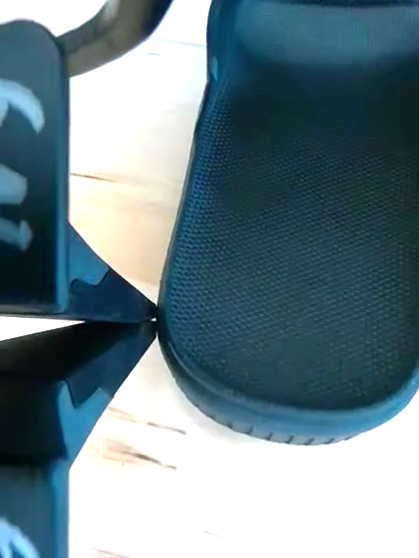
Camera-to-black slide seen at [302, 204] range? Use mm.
129
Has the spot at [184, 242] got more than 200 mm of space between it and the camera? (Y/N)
N
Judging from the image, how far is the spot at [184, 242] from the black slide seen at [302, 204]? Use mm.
43
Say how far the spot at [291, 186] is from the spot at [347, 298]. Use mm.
43
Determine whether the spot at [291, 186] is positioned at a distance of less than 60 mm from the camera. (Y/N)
N
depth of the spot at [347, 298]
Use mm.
116
